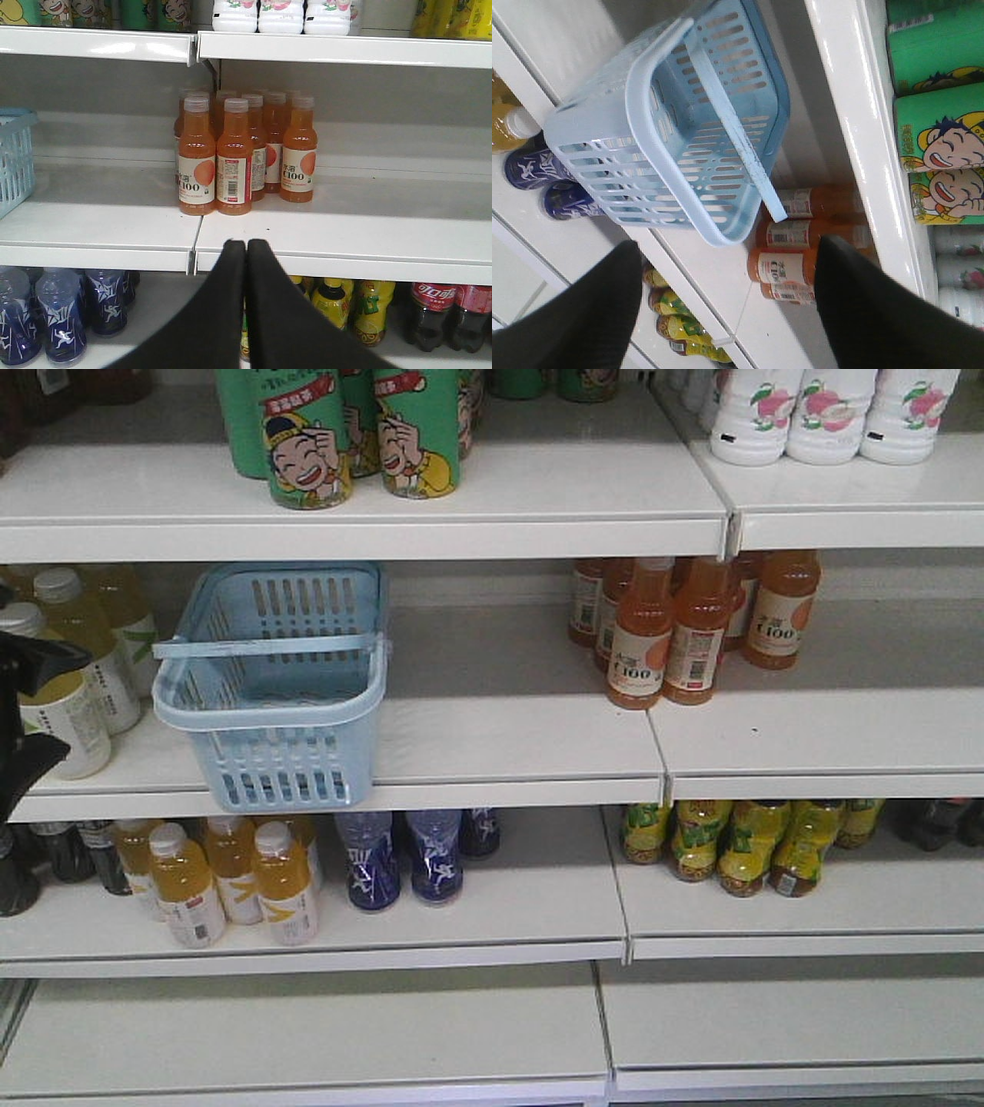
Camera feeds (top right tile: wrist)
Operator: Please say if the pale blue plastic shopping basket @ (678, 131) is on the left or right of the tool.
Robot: Left
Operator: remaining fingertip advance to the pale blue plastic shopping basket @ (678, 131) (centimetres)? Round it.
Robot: 43 cm
